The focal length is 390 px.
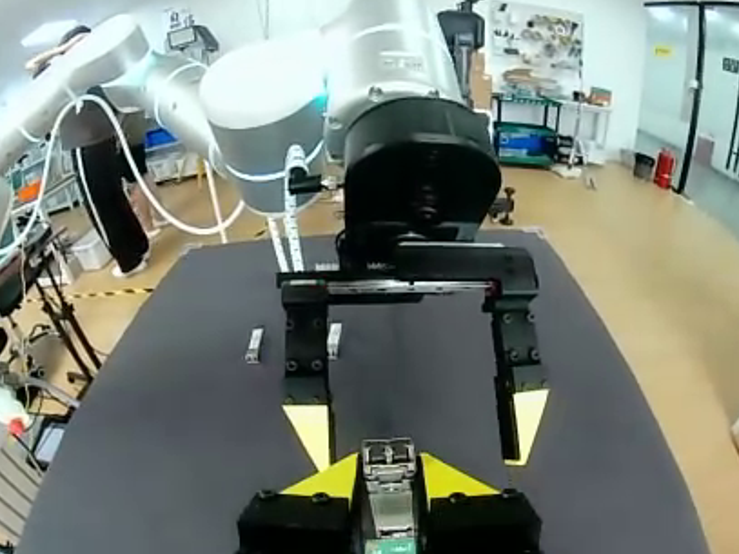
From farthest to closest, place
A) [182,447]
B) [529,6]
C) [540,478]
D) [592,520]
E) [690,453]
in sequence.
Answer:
[529,6], [690,453], [182,447], [540,478], [592,520]

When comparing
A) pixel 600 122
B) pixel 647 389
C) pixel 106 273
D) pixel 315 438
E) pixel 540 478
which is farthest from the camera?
pixel 600 122

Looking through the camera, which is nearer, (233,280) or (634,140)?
(233,280)

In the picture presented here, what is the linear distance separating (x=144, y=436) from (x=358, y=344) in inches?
10.68

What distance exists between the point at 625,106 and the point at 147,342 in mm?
4757

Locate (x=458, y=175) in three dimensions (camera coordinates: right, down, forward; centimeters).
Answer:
(3.6, -4.3, 15.2)

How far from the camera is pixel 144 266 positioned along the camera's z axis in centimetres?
243.3

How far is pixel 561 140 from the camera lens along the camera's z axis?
3.27 m

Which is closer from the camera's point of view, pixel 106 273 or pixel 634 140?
pixel 106 273

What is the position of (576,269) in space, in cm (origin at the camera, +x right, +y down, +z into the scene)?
(111.0, -6.2, 186.3)

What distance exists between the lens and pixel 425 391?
371mm

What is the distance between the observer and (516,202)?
8.737ft

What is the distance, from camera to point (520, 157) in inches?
132.89

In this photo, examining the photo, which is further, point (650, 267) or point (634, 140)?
point (634, 140)

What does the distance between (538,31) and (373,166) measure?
4.15 metres

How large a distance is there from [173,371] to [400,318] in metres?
0.29

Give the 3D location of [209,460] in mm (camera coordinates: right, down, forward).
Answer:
(-157, 170, 314)

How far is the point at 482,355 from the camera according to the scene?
408 millimetres

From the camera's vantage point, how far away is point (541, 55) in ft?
10.39

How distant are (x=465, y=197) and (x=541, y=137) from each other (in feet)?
12.34

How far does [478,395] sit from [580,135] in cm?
418.5

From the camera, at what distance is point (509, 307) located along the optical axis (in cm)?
18.9

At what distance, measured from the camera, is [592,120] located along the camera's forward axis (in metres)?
3.45
